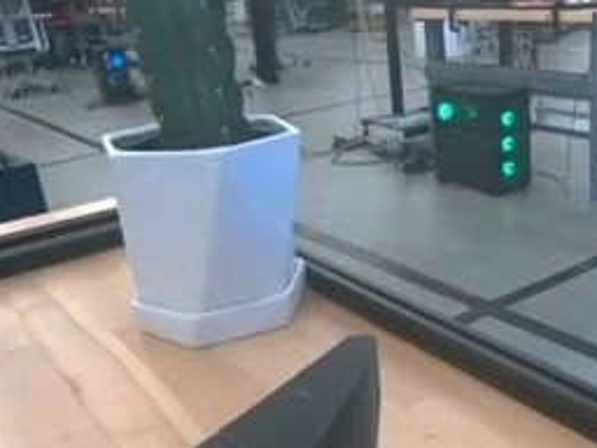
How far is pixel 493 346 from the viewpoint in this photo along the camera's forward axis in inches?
18.43

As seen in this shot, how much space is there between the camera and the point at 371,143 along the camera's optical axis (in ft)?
12.207

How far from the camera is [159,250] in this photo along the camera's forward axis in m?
0.553

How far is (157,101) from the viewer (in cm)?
55.3

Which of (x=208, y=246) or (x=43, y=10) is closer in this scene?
(x=208, y=246)

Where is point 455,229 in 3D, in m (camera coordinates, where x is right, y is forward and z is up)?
(0.575, 2.730, -0.021)

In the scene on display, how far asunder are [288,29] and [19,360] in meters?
3.943

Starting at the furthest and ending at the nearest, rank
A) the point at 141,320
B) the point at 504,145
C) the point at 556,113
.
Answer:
the point at 556,113 → the point at 504,145 → the point at 141,320

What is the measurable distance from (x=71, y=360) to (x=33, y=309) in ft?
0.392

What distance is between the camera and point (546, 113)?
351.4 cm

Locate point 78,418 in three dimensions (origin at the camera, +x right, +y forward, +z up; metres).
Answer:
(-0.132, 0.489, -0.120)

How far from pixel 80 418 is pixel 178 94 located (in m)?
0.219

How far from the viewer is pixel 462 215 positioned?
286.3 centimetres

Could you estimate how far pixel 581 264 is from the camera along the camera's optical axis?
2.291 metres

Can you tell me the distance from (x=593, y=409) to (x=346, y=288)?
0.244m

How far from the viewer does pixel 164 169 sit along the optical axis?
1.712 ft

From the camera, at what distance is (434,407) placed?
1.467ft

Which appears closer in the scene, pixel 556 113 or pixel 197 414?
pixel 197 414

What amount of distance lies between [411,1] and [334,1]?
0.957 metres

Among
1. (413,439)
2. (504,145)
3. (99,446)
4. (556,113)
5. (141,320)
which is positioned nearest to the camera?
(413,439)

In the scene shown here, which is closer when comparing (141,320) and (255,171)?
(255,171)

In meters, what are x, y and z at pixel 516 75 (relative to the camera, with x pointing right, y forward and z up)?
(0.887, 3.031, 0.605)

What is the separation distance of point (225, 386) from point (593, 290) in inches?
72.71
